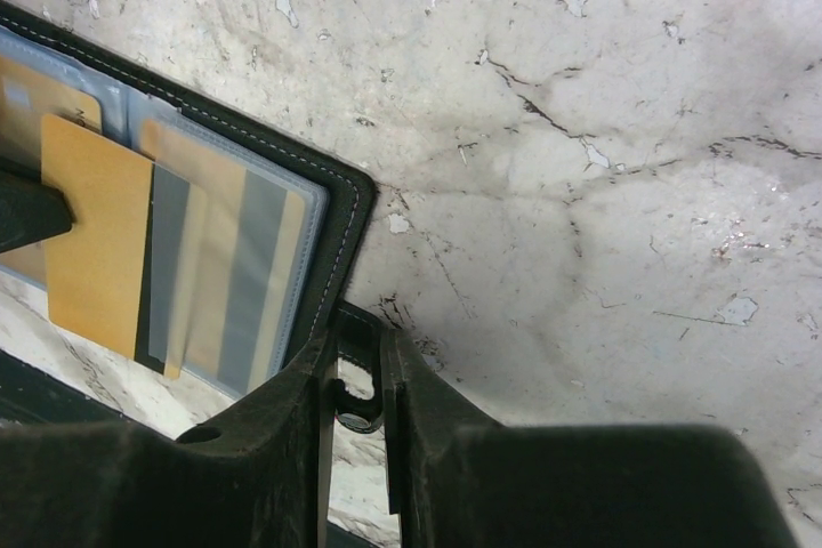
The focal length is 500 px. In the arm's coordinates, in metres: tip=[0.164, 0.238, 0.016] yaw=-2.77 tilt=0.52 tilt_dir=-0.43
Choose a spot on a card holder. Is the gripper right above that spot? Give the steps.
Card holder: at (293, 313)
Where the gripper would land: (364, 333)
Error right in the image ≈ -0.023 m
Error up in the image ≈ 0.005 m
Image right, in the arm's axes = (cos(yaw), sin(yaw)) = (cos(-2.77), sin(-2.77)) = (-0.932, -0.363)
Image up, in the arm's axes = (-sin(yaw), cos(yaw)) = (0.363, -0.932)
Move = error right × image right + error up × image up = -0.023 × (-0.932, -0.363) + 0.005 × (0.363, -0.932) = (0.023, 0.004) m
Goal = tip + move = (0.164, 0.238) + (0.023, 0.004) = (0.187, 0.242) m
Distance to move = √(0.023² + 0.004²) = 0.023 m
Lined up (within 0.02 m)? 0.023 ≥ 0.02, so no
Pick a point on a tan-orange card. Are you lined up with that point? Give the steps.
Tan-orange card: at (93, 168)
Where the gripper would land: (364, 333)
Error right in the image ≈ -0.082 m
Error up in the image ≈ 0.046 m
Image right, in the arm's axes = (cos(yaw), sin(yaw)) = (cos(-2.77), sin(-2.77)) = (-0.932, -0.363)
Image up, in the arm's axes = (-sin(yaw), cos(yaw)) = (0.363, -0.932)
Move = error right × image right + error up × image up = -0.082 × (-0.932, -0.363) + 0.046 × (0.363, -0.932) = (0.093, -0.013) m
Goal = tip + move = (0.164, 0.238) + (0.093, -0.013) = (0.257, 0.225) m
Distance to move = √(0.093² + (-0.013)²) = 0.094 m
Lined up (within 0.02 m)? 0.094 ≥ 0.02, so no
